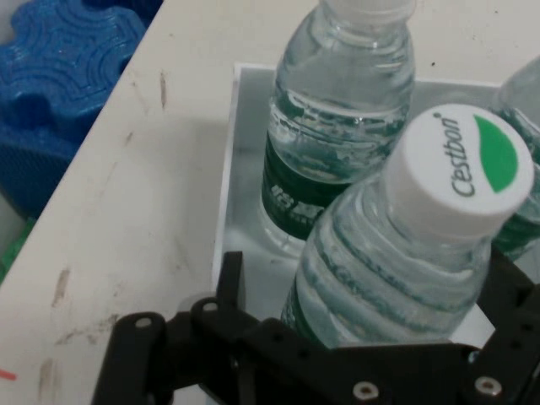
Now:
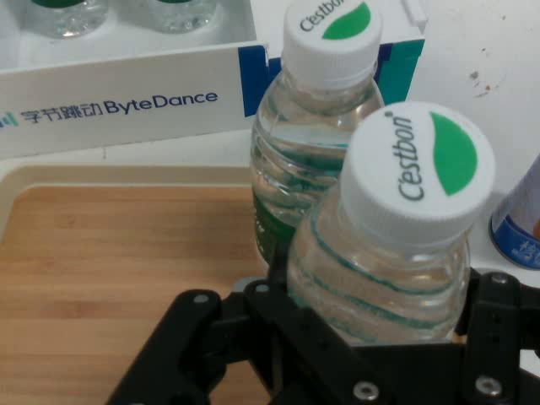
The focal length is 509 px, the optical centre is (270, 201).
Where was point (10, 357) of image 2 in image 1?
out of view
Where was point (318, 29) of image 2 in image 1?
out of view
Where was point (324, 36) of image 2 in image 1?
out of view
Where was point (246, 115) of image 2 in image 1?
out of view
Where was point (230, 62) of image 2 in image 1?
out of view
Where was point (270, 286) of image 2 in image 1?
on the gripper
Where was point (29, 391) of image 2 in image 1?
out of view
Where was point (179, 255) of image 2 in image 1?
out of view
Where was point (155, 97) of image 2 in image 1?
out of view
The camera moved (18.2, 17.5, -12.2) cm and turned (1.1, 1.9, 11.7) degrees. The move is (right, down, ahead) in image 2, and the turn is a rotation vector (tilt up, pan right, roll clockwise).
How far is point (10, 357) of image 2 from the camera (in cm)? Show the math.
Same point in image 1: out of view, so can't triangulate
Estimated depth ~ 29.2 cm
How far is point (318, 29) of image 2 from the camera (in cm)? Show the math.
Same point in image 1: out of view, so can't triangulate
Estimated depth ~ 16.8 cm
